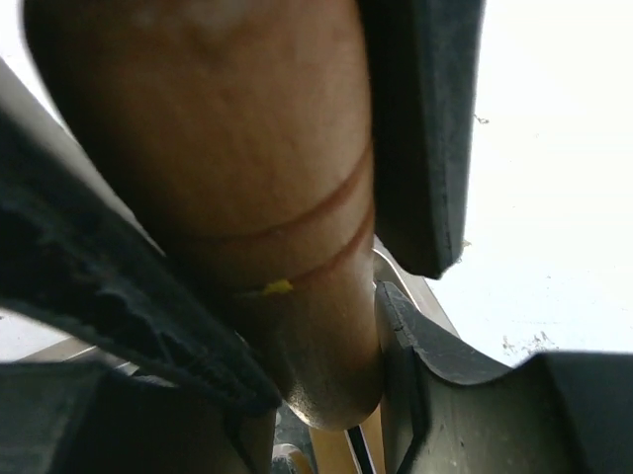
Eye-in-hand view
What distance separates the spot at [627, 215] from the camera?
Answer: Approx. 22.7 centimetres
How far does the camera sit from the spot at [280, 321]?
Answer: Approx. 6.6 centimetres
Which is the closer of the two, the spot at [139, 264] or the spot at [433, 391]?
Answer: The spot at [139, 264]
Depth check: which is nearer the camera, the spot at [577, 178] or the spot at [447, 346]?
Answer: The spot at [447, 346]
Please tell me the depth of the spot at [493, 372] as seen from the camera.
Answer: Approx. 6.7 centimetres
